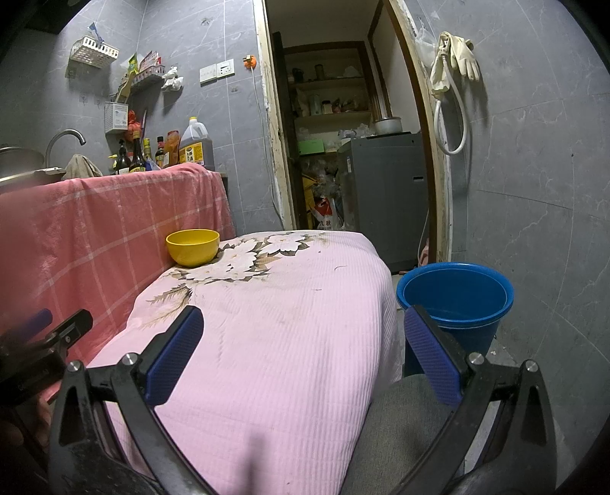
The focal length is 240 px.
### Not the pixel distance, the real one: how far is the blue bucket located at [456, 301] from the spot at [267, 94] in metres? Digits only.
1.021

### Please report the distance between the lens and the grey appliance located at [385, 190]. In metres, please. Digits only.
1.265

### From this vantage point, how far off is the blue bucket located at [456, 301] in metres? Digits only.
0.508

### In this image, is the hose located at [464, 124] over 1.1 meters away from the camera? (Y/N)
N

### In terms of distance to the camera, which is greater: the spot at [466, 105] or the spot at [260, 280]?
spot at [466, 105]

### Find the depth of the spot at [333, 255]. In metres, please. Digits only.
0.431

